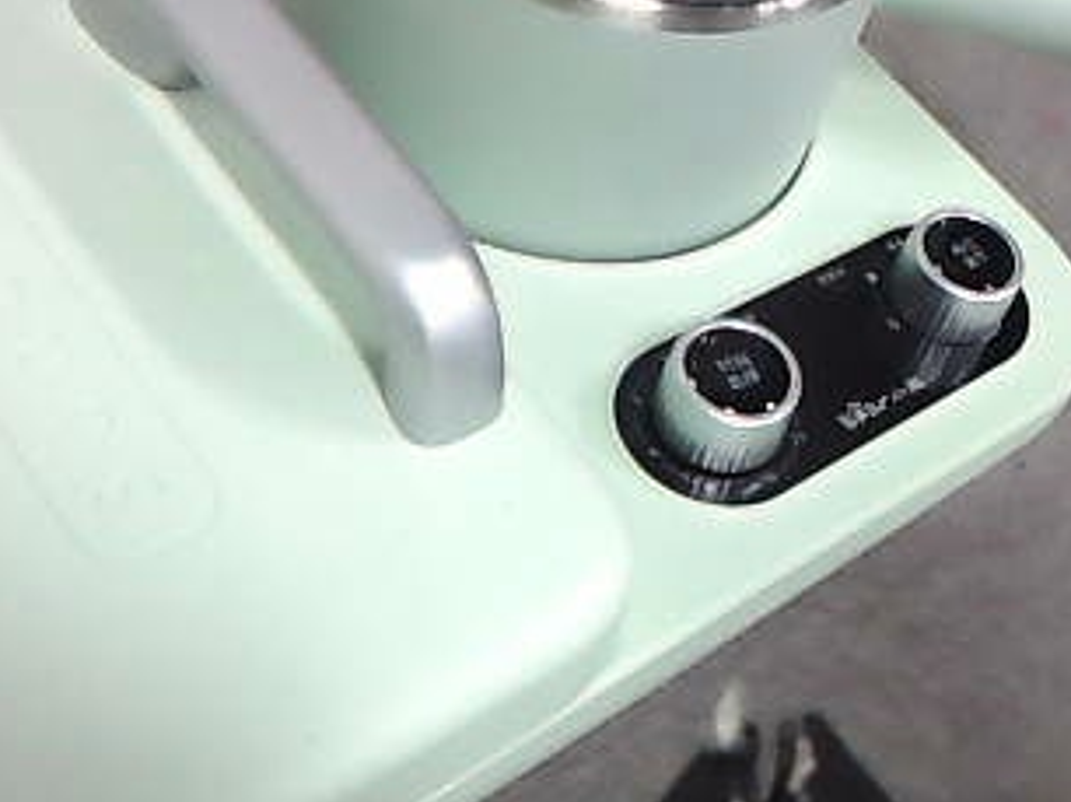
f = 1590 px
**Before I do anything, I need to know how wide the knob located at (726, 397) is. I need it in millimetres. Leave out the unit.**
33

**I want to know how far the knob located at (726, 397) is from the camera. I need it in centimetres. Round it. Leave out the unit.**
37

